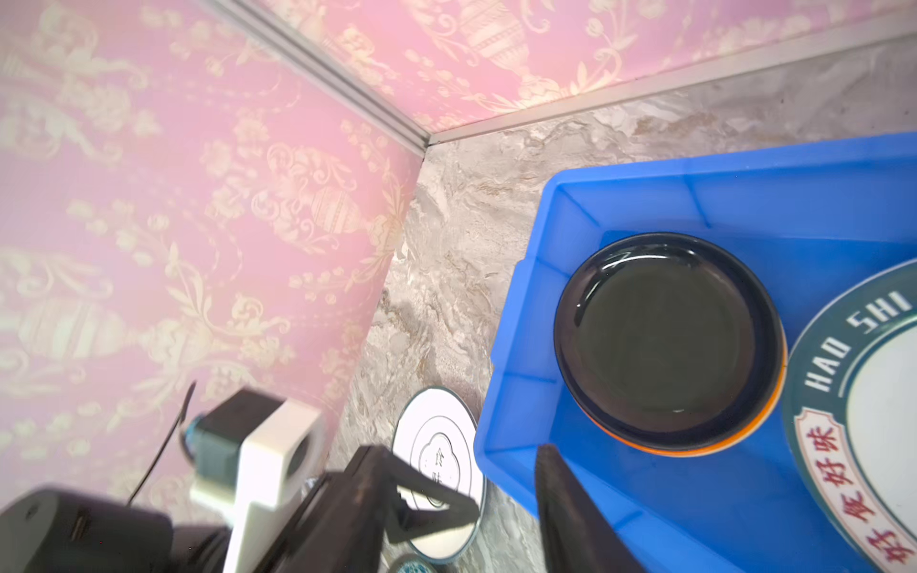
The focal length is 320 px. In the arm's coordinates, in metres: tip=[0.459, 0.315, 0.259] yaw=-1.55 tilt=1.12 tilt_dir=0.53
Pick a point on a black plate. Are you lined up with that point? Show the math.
Black plate: pixel (665, 337)
Going straight down, the gripper lands at: (661, 449)
Offset right in the image: about 0.018 m
Offset up in the image: about 0.072 m
Image right, in the arm's axes = (cos(yaw), sin(yaw)) = (cos(-1.55), sin(-1.55)) = (0.021, -1.000)
Image up, in the arm's axes = (-sin(yaw), cos(yaw)) = (1.000, 0.021)
Move = offset right * image right + offset up * image up = 0.018 * (0.021, -1.000) + 0.072 * (1.000, 0.021) = (0.072, -0.016) m
Target = tip + move = (0.459, 0.315) + (0.072, -0.016) = (0.531, 0.299) m
Length of the move = sqrt(0.072^2 + (-0.016)^2) = 0.074 m
Lined up (within 0.02 m)? 0.074 >= 0.02, so no
